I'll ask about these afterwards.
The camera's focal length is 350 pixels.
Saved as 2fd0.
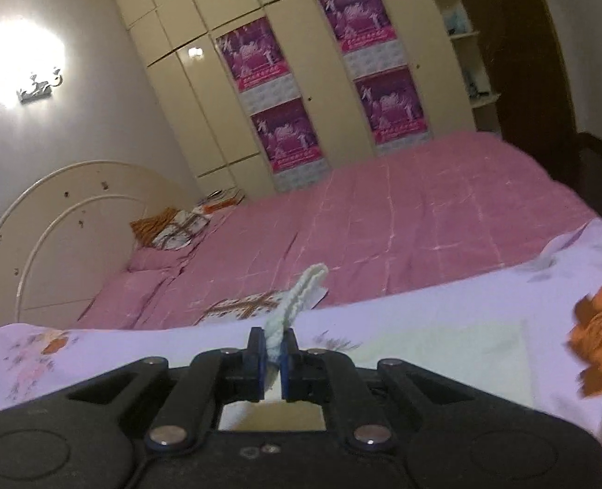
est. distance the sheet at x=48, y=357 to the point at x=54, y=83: 64 inches
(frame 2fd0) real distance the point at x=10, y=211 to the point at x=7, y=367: 37 inches
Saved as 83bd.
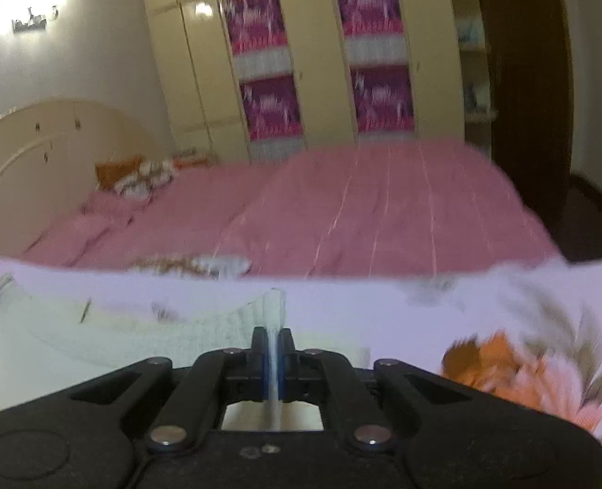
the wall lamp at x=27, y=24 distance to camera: 41 inches
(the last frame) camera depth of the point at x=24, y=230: 46 inches
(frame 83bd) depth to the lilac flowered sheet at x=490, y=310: 9 inches
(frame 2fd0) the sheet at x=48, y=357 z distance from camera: 18 inches
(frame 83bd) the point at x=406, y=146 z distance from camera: 64 inches
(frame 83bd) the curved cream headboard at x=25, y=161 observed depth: 45 inches
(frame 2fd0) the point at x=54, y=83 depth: 53 inches
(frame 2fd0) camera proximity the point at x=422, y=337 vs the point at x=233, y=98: The point at x=422, y=337
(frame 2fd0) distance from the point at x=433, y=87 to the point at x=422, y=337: 86 inches
